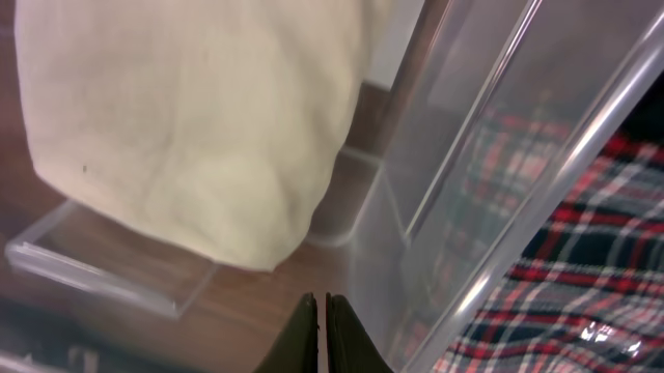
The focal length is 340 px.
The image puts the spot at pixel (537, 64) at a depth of 0.171 meters.
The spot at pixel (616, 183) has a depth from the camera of 0.147 meters.
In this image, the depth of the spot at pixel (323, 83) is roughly 0.149 meters.
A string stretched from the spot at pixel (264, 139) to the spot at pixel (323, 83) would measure 0.037 meters.
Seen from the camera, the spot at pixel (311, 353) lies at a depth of 0.063 meters.
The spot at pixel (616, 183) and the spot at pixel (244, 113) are 0.169 meters apart.
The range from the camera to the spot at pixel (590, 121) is 0.143 meters.
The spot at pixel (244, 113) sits 0.153 meters from the camera.
